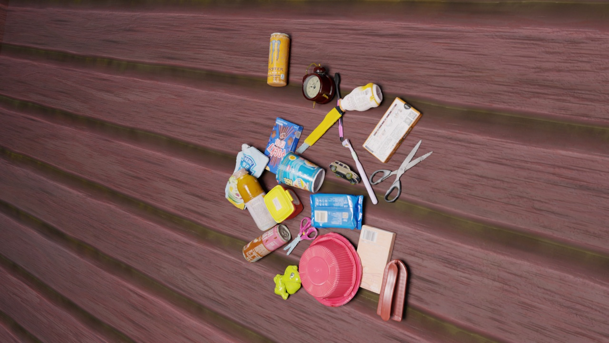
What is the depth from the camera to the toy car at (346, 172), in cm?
115.6
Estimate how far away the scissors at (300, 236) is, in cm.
124.1
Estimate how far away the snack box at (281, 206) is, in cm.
122.8
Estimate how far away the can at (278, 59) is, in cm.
127.6
